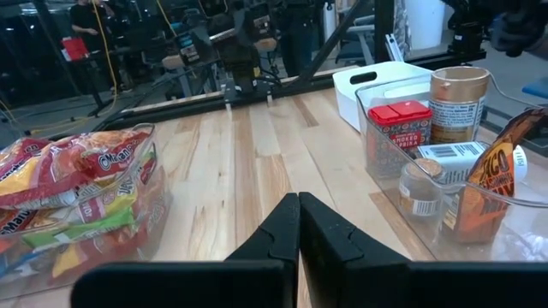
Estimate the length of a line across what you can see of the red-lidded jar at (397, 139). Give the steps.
True span: about 7.3 cm
Edge pixels: (367, 139), (429, 139)
Apparent span = 429 - 367 = 62 px
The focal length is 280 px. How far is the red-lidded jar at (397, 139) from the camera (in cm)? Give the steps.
Depth = focal length * true span / apparent span = 280 * 7.3 / 62 = 33.0 cm
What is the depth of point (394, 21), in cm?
66.9
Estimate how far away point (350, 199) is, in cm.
33.6
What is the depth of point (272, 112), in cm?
64.2
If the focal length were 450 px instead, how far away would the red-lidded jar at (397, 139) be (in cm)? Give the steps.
Depth = focal length * true span / apparent span = 450 * 7.3 / 62 = 53.0 cm
